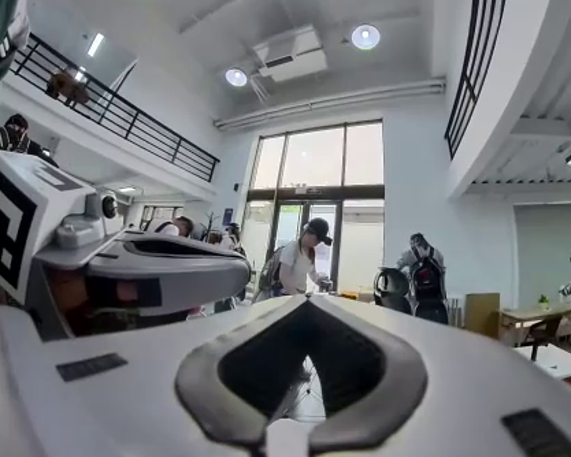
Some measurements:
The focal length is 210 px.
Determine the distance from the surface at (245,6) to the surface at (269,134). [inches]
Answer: 122.6 inches.
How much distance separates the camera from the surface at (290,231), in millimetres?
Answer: 4512 millimetres.
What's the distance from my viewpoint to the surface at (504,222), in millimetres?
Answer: 2287 millimetres.
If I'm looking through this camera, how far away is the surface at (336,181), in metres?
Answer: 4.170 metres.
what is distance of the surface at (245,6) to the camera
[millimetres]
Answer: 2763 millimetres.
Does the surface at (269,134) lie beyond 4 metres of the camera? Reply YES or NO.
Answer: YES.
